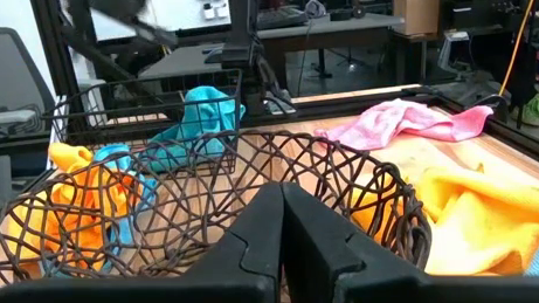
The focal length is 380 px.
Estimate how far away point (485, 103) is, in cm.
67.5
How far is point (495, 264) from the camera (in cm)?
27.9
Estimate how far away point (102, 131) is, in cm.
77.5
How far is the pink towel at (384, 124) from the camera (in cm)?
62.3
